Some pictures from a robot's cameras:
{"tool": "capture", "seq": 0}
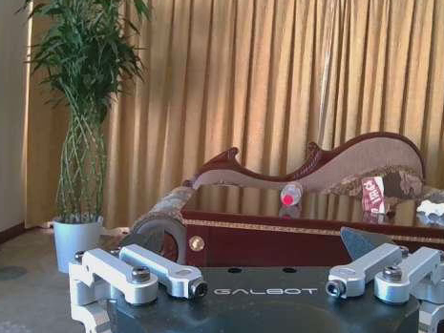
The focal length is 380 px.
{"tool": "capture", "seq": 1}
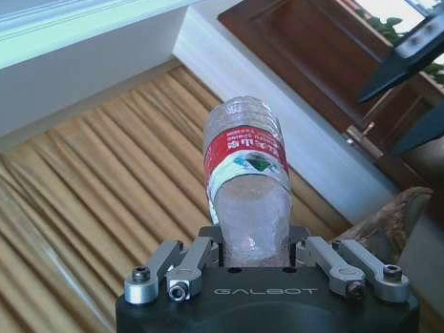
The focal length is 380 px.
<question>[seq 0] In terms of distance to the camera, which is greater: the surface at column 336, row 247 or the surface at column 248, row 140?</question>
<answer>surface at column 248, row 140</answer>
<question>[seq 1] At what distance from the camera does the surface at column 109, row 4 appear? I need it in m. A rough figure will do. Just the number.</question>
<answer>2.1</answer>
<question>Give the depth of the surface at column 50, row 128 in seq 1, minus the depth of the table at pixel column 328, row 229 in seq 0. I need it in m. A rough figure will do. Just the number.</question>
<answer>1.4</answer>
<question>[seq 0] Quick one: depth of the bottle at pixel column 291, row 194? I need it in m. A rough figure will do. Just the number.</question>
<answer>1.2</answer>
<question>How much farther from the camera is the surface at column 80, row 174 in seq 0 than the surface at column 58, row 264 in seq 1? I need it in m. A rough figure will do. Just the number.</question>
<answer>0.4</answer>
